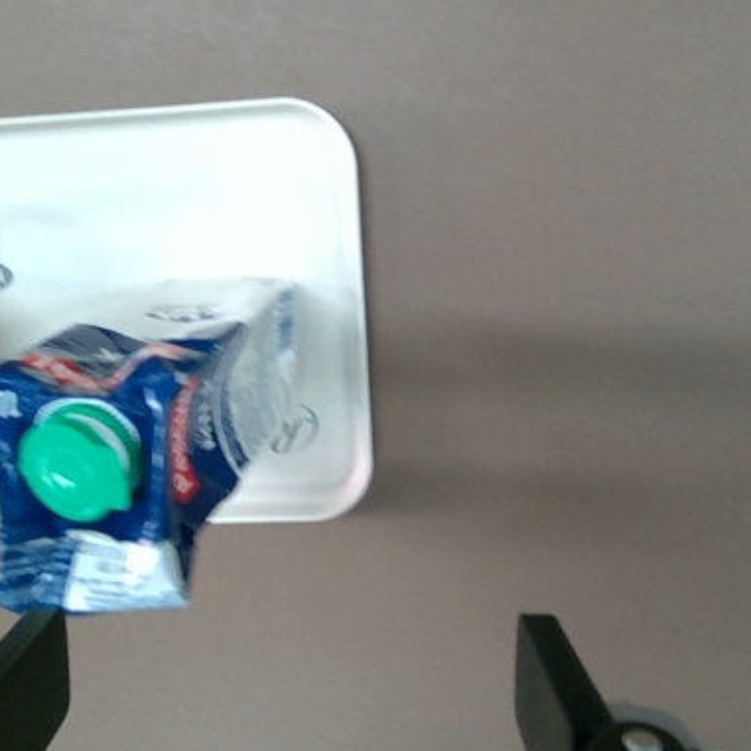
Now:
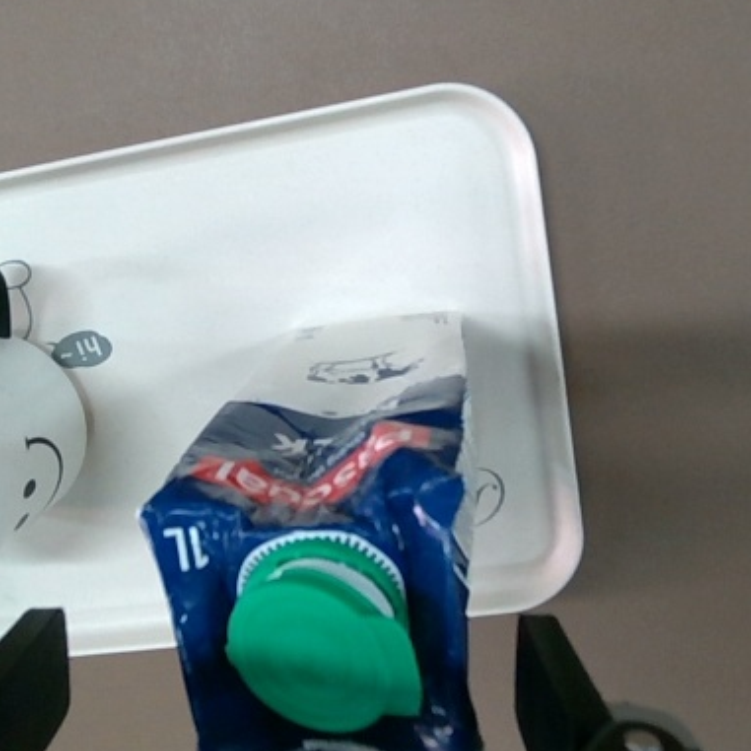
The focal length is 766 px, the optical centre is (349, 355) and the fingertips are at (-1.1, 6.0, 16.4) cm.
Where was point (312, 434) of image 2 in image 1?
[128, 351]
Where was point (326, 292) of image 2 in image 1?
[189, 252]
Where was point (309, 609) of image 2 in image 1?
[68, 442]
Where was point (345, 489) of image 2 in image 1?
[119, 381]
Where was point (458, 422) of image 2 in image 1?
[209, 348]
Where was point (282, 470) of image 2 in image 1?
[91, 369]
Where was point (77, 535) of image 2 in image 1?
out of view
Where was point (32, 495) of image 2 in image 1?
out of view
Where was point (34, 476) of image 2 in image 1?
out of view
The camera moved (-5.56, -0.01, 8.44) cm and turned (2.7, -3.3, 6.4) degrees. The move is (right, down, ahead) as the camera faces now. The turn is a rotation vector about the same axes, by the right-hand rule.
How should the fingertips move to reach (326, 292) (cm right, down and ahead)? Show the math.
Match in image 1: (189, 252)
Lens distortion: small
Corrected for the turn = (189, 252) rotated by (-2.7, 3.3, -6.4) degrees = (227, 305)
Disparity in x = 227 - 326 = -99 px
Pixels from centre = 227 - 349 = -122 px
Depth = (focal length * move right - pixels from centre * move ahead) / disparity = (766 * (-5.56) - (-122) * 8.44) / (-99) = (-4258.96 - (-1029.68)) / (-99) = -3229.28 / (-99) = 32.6 cm
Right of the camera = (x - centre x) * depth / focal length = (326 - 349) * 32.6 / 766 = -1.0 cm
Down from the camera = (y - centre y) * depth / focal length = (292 - 355) * 32.6 / 766 = -2.7 cm
Offset = (right, down, depth) - fingertips = (-1.0, -2.7, 32.6) - (-1.1, 6.0, 16.4) = (0.1, -8.7, 16.2) cm
If I closed now, would that point be between the fingertips? no
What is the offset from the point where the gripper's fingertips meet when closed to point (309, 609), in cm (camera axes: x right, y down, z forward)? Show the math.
Match in image 1: (68, 442)
Lens distortion: small
Corrected for the turn = (68, 442) rotated by (-2.7, 3.3, -6.4) degrees = (128, 505)
Disparity in x = 128 - 309 = -181 px
Pixels from centre = 128 - 349 = -221 px
Depth = (focal length * move right - pixels from centre * move ahead) / disparity = (766 * (-5.56) - (-221) * 8.44) / (-181) = (-4258.96 - (-1865.24)) / (-181) = -2393.72 / (-181) = 13.2 cm
Right of the camera = (x - centre x) * depth / focal length = (309 - 349) * 13.2 / 766 = -0.7 cm
Down from the camera = (y - centre y) * depth / focal length = (609 - 355) * 13.2 / 766 = 4.4 cm
Offset = (right, down, depth) - fingertips = (-0.7, 4.4, 13.2) - (-1.1, 6.0, 16.4) = (0.4, -1.6, -3.2) cm
If I closed now, would that point be between the fingertips? no
